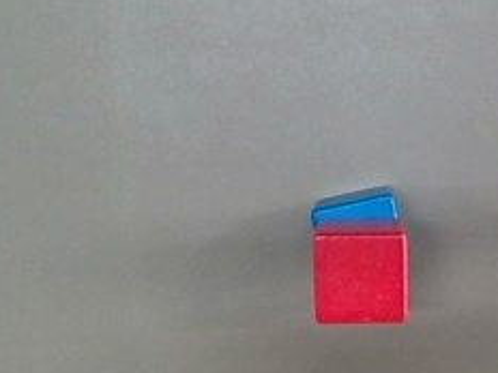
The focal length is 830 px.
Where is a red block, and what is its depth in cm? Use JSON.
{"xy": [361, 256], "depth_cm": 44.0}
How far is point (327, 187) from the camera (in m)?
0.535
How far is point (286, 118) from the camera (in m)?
0.530
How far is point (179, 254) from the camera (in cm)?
53.9
